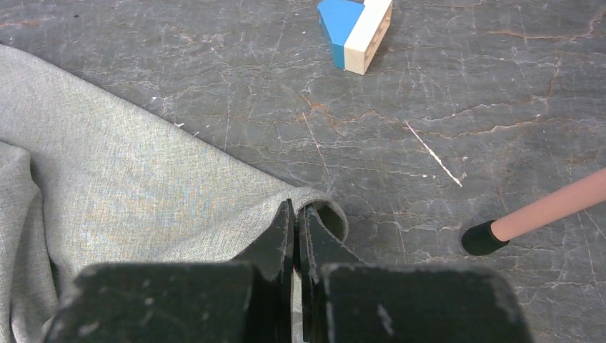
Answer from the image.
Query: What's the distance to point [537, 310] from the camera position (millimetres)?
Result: 201 millimetres
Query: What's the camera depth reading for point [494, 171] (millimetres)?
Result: 236 millimetres
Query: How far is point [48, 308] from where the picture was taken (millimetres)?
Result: 240 millimetres
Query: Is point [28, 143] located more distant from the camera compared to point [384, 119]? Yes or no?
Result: yes
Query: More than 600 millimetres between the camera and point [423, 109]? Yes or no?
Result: no
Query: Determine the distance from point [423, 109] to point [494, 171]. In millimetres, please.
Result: 73 millimetres
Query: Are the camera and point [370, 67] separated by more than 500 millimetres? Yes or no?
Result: no
